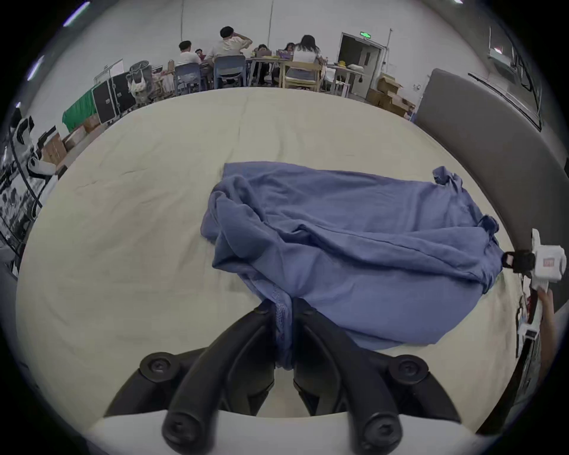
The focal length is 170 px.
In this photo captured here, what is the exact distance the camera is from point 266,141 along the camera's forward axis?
30.1 centimetres

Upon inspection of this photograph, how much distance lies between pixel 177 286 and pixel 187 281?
0.013 meters

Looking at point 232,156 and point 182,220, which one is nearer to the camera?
point 182,220

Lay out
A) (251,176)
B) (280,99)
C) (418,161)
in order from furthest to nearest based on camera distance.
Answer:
(280,99) > (418,161) > (251,176)

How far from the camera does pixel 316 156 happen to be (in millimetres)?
284

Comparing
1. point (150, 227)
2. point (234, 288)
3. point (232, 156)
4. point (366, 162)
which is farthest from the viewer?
point (366, 162)

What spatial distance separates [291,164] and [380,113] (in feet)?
2.869

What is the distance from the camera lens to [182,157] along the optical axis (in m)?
0.256

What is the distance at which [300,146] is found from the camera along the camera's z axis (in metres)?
0.301

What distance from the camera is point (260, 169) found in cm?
23.1

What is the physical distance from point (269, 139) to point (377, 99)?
5909 millimetres

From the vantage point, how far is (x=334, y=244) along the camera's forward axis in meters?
0.177

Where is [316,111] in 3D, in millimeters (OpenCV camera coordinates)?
(106, -393, 473)

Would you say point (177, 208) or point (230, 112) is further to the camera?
point (230, 112)

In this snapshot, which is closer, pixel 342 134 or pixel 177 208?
pixel 177 208

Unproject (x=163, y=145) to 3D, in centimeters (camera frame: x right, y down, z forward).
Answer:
(-27.3, -18.7, 28.6)

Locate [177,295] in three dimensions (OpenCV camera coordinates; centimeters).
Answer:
(-10.1, 6.3, 13.1)

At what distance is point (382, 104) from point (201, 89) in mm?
4860

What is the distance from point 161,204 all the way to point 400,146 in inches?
24.25

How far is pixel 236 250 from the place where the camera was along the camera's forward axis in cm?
16.0

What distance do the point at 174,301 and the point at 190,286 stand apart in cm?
2.2

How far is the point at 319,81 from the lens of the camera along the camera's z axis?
1.827 meters

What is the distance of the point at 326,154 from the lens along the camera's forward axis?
293 millimetres
